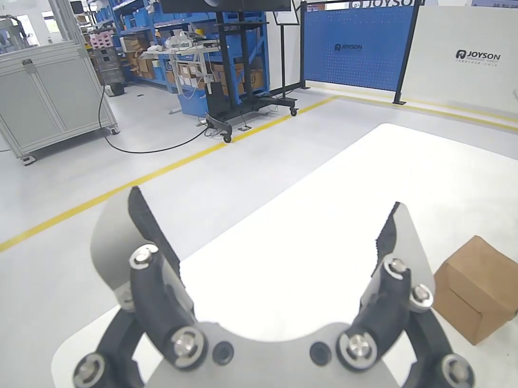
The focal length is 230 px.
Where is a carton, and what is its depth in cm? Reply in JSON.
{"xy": [483, 287], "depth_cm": 23.5}
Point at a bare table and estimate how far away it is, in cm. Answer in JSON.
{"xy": [413, 166], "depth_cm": 57.8}
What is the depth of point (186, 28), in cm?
309.6
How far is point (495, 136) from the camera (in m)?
2.059
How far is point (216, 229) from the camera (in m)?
1.239
